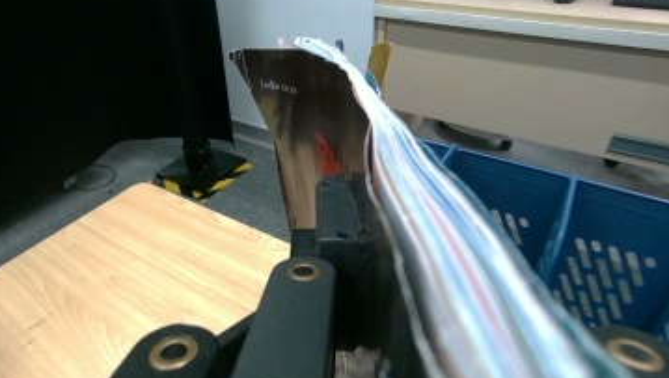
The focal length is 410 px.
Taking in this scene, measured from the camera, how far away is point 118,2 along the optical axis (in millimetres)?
1490

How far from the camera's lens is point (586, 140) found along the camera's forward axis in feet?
4.215

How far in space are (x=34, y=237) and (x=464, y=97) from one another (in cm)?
165.1

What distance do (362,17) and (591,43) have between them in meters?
0.707

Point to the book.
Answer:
(412,189)

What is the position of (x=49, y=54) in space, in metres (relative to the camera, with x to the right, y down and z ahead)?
(-0.993, -0.468, 1.357)

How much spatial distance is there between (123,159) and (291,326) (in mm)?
2096

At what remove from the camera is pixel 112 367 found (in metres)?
0.453

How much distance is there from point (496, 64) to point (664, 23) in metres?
0.411

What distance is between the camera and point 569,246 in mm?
308

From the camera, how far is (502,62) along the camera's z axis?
1.282m

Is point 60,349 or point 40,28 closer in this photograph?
point 60,349

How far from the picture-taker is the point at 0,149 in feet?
4.386

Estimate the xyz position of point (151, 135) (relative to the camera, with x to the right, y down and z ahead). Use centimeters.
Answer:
(-84.8, -25.1, 184.1)

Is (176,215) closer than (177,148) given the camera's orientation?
Yes

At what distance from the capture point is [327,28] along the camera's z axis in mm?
1504

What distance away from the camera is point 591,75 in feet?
3.859

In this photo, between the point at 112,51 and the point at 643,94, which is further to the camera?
the point at 112,51
